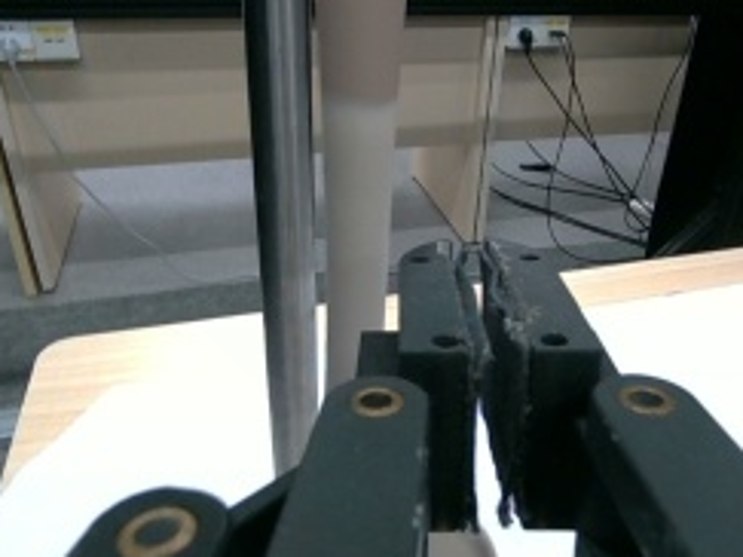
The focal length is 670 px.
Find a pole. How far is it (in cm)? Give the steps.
Pixel: (279, 188)
Opposite edges: (256, 177), (314, 176)
Span in pixels = sqrt((314 - 256)^2 + (177 - 176)^2) = 58 px
Physical span: about 1.7 cm
Distance = focal length * physical span / span in pixels = 670 * 1.7 / 58 = 19.6 cm
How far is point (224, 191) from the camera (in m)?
2.470
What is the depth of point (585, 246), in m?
2.006
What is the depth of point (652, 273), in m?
0.649
